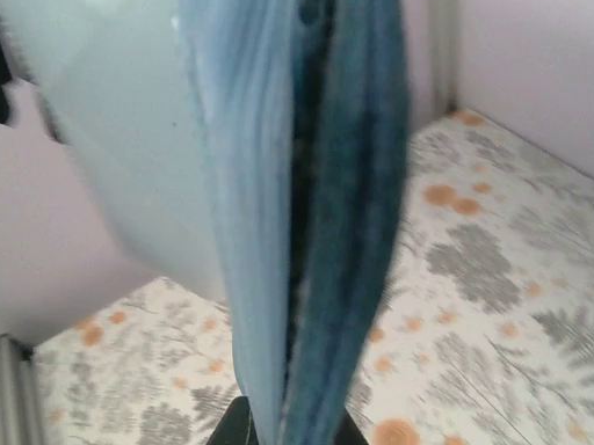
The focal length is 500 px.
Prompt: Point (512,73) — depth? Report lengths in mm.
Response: 657 millimeters

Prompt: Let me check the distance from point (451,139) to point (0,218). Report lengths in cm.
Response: 59.7 centimeters

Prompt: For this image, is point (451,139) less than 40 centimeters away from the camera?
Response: No

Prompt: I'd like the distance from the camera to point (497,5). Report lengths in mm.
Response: 622 millimeters

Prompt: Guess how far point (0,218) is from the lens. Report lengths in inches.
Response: 22.1 inches

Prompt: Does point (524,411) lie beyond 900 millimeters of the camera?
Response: No

